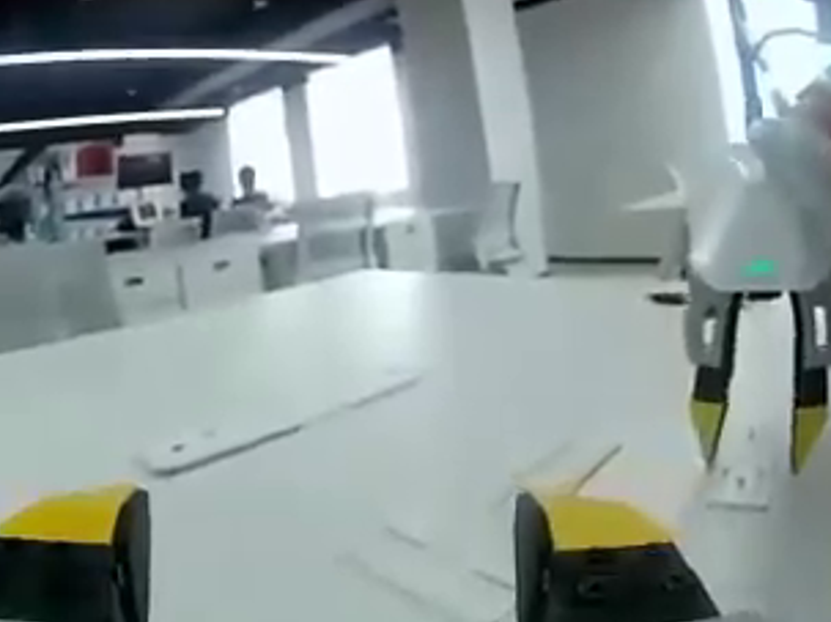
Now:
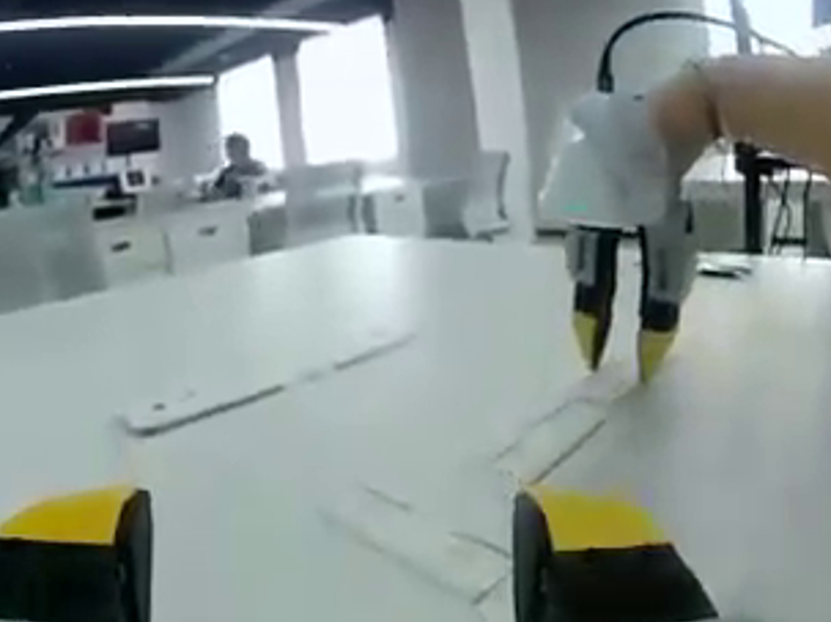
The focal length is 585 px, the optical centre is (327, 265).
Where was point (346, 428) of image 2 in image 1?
[363, 467]
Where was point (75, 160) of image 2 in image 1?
[86, 192]
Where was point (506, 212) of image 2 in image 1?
[517, 241]
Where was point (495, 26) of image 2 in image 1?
[502, 55]
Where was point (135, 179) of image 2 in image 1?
[147, 212]
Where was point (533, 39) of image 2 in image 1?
[541, 67]
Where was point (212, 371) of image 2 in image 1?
[229, 410]
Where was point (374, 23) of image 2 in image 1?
[382, 54]
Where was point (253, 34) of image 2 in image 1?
[263, 66]
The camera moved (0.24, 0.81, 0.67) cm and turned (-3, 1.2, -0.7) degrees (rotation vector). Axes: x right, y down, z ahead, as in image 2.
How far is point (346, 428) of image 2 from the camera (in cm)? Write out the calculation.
In image 1: (363, 467)
Lens distortion: too large to triangulate
Estimated depth ≈ 40.0 cm
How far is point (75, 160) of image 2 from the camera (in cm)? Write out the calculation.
In image 1: (86, 192)
Lens distortion: too large to triangulate
Estimated depth ≈ 544.0 cm
